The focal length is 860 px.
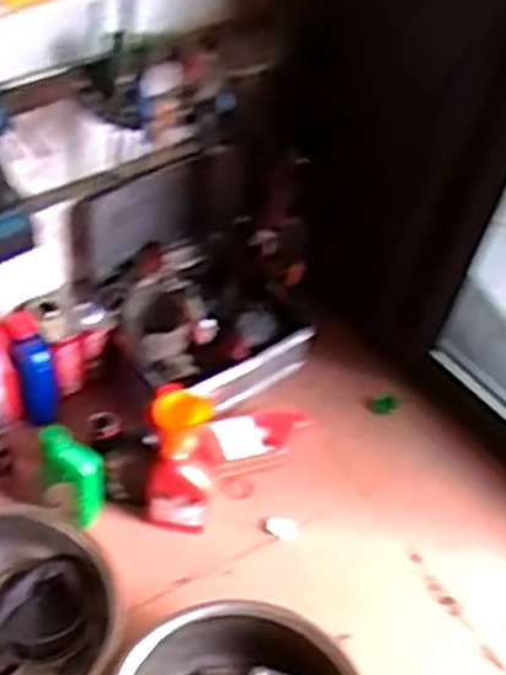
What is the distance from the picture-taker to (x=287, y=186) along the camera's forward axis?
5.235 feet

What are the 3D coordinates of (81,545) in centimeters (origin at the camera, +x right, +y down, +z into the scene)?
(-27.9, 33.6, 135.3)

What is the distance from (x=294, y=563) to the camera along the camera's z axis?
4.995ft

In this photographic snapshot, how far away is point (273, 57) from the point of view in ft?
5.07

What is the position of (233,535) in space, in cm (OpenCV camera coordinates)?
(-3.5, 36.1, 154.2)

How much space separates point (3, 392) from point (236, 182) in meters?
0.58

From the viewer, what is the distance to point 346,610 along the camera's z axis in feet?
4.87

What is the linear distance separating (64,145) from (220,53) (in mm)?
276

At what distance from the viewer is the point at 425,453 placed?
1.68m

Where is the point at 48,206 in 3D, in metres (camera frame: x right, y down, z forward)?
(-0.330, -0.201, 1.436)

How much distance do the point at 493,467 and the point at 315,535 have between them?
377mm

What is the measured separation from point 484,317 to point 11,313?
898mm

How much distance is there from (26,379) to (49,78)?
0.48 metres

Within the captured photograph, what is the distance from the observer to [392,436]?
169.7 cm

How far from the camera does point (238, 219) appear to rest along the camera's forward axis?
170.1cm

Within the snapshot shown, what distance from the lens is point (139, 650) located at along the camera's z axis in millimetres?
1231

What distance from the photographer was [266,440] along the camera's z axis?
5.294 feet

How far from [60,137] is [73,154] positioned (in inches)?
3.57
